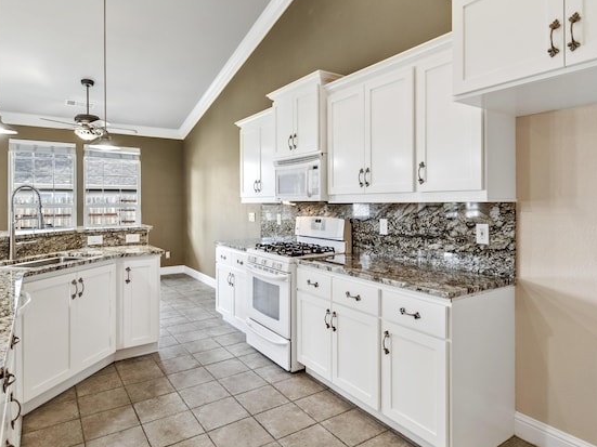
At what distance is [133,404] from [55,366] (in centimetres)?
61

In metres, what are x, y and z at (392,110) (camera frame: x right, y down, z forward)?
(0.63, -0.76, 2.60)

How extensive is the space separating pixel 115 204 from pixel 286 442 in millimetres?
5843

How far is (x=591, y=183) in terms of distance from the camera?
1.97 m

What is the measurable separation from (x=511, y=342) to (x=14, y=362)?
8.80 ft

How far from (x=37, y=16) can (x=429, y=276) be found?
15.0 feet

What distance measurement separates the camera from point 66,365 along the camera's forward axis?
280cm

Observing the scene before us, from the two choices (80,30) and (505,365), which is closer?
(505,365)

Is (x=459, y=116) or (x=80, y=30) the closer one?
(x=459, y=116)

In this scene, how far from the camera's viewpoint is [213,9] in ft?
14.2

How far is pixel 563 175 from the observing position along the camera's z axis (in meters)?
2.07

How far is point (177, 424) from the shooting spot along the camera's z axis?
7.98 ft

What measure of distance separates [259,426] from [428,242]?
1.65 metres

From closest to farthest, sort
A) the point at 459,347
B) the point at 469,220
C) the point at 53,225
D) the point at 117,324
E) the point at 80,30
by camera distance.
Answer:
1. the point at 459,347
2. the point at 469,220
3. the point at 117,324
4. the point at 80,30
5. the point at 53,225

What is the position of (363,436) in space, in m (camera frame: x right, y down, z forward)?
(0.39, 1.27, 2.30)

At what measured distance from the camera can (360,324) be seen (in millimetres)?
2444

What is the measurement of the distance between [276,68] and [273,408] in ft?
12.1

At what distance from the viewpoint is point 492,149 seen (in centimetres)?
211

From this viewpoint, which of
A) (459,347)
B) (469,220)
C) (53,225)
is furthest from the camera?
(53,225)

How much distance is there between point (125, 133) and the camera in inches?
271

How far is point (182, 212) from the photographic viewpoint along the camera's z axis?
24.6 feet

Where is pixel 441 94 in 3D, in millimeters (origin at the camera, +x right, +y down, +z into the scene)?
(845, -762, 2282)

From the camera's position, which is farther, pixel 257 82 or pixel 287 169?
pixel 257 82
